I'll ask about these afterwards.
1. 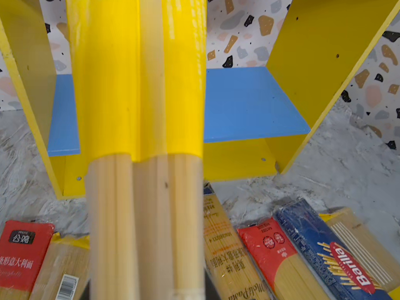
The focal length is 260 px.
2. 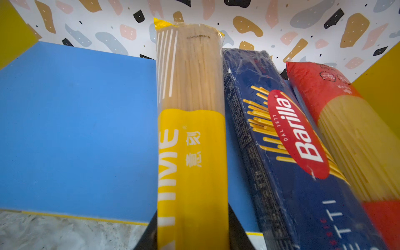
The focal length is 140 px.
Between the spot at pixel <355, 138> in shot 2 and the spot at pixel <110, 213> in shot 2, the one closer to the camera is the spot at pixel <110, 213> in shot 2.
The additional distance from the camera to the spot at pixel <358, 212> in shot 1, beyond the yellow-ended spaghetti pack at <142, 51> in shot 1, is 56.3 cm.
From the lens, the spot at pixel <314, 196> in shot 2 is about 9.5 cm away.
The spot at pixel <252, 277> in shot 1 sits 46.8 cm from the camera.
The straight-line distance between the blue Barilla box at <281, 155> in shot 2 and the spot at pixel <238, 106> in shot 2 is 6.0 cm.
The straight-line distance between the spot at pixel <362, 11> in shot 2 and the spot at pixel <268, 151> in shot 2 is 34.4 cm.
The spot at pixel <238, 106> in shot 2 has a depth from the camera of 14.7 cm.
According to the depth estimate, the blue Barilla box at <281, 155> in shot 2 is 11.1 cm from the camera.
